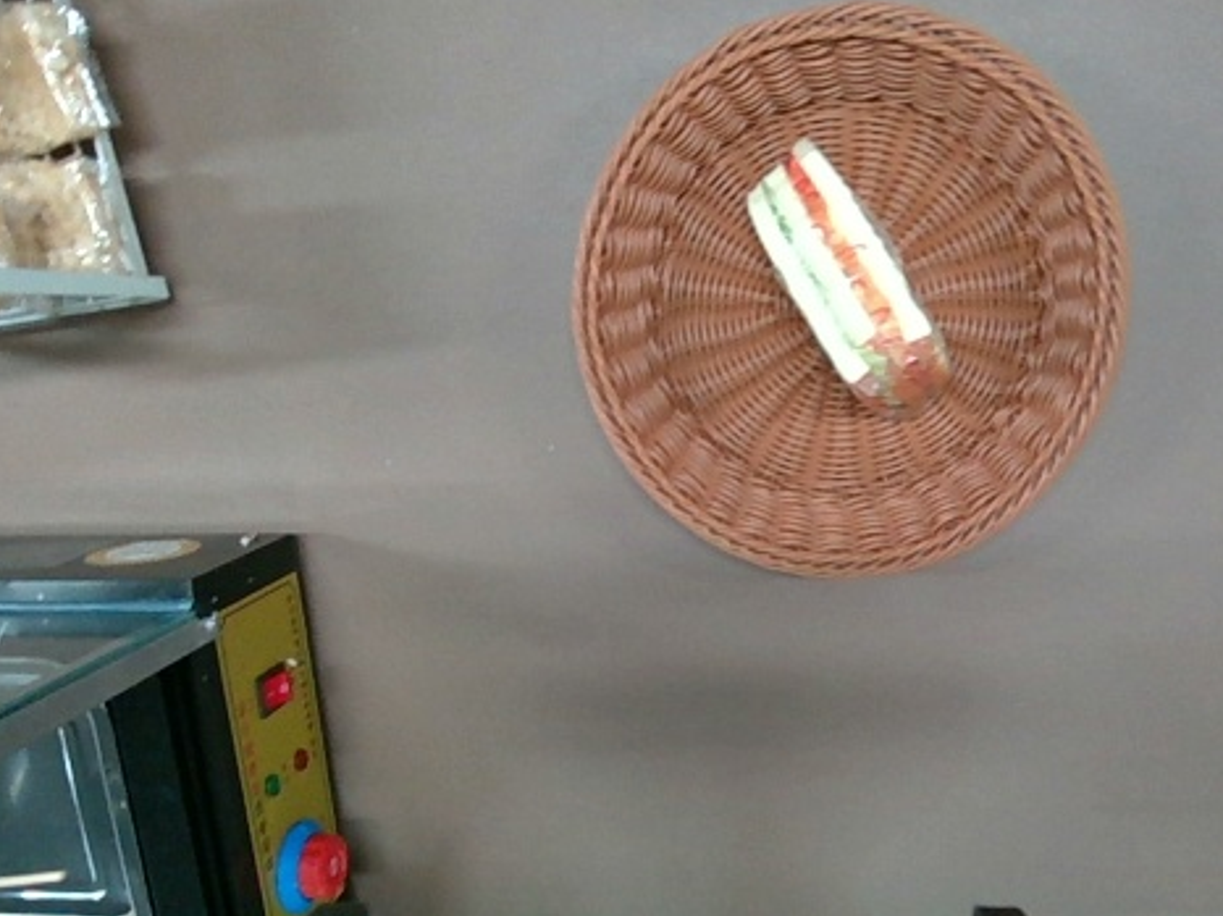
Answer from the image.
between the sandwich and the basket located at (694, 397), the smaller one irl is the sandwich.
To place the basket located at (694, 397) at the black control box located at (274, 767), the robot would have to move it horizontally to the left in the image.
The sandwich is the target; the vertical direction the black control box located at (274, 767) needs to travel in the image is up.
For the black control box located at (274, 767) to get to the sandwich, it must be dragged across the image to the right.
